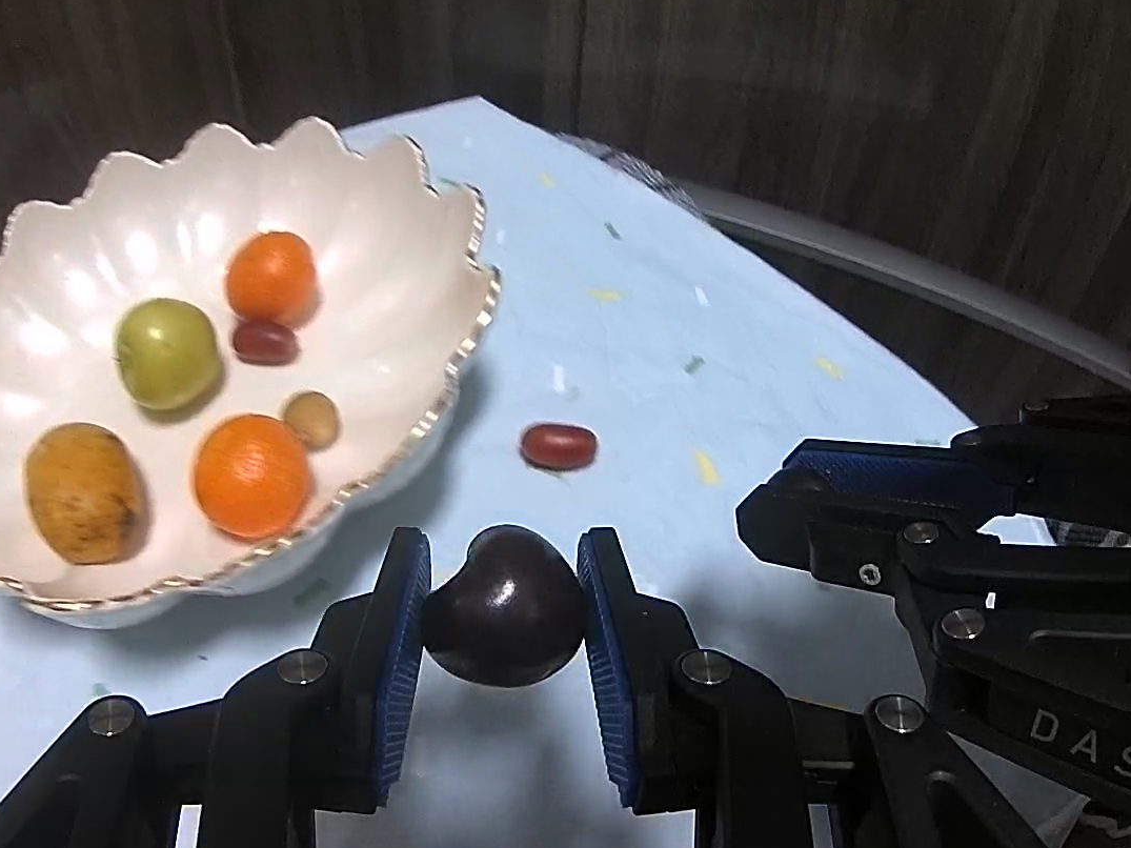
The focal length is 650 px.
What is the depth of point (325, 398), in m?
0.250
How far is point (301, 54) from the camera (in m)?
0.555
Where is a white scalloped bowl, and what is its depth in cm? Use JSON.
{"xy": [68, 256], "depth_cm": 29.2}
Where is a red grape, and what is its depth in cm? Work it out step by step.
Location: (559, 446)
Opposite edges: (519, 447), (598, 447)
Span in pixels = 598 - 519 = 79 px
True span ≈ 3.1 cm
Depth = focal length · true span / span in pixels = 650 · 3.1 / 79 = 25.5 cm
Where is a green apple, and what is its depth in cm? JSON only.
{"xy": [168, 352], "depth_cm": 24.0}
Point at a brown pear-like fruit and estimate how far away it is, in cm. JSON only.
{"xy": [82, 492], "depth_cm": 19.2}
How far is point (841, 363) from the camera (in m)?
0.288
